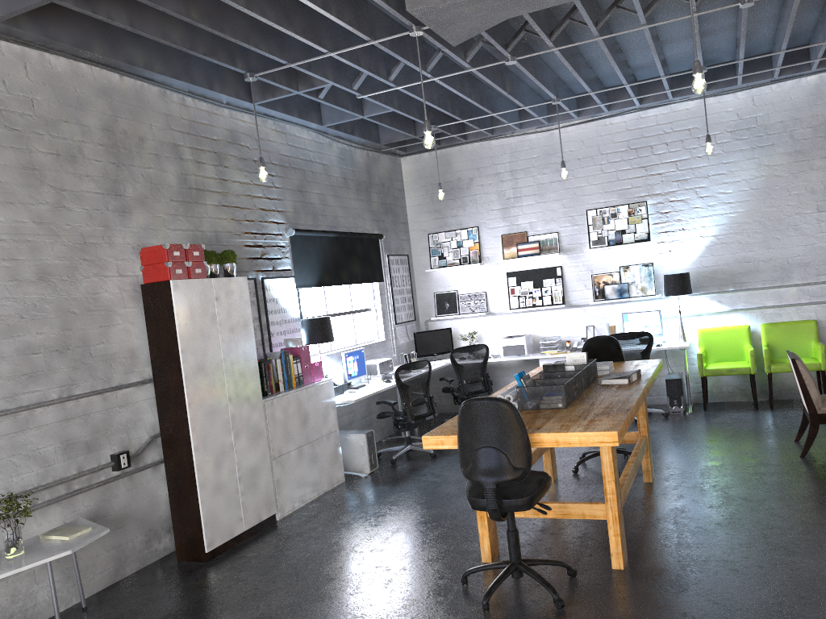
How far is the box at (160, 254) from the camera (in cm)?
520.7
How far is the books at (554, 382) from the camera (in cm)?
496.7
